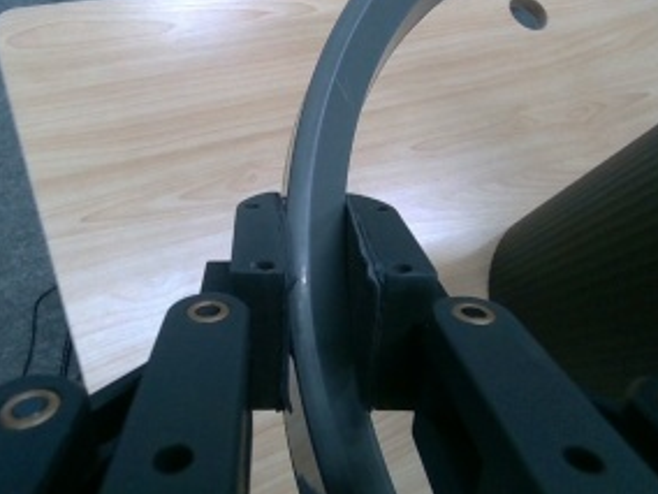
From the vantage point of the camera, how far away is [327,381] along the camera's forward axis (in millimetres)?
90

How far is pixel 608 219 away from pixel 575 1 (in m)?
0.42

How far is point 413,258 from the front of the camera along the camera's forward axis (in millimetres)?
87

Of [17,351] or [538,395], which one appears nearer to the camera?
[538,395]

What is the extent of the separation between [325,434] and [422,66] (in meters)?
0.49

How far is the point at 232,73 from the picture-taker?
0.45m

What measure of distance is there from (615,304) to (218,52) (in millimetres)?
370

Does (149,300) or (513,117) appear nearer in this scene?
(149,300)

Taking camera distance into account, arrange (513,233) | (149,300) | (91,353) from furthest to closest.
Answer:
(513,233), (149,300), (91,353)

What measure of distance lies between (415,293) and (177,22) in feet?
1.47

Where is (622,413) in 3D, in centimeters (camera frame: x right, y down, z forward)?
(3.8, 2.2, 6.9)

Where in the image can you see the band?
[318,184]

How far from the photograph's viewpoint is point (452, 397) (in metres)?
0.07

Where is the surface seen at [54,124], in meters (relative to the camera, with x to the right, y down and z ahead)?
(-0.217, -0.097, 0.379)

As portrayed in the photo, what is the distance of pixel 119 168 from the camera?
0.38m

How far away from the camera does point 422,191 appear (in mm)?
464

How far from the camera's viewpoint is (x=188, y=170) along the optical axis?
0.40 meters

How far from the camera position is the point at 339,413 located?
3.49 inches
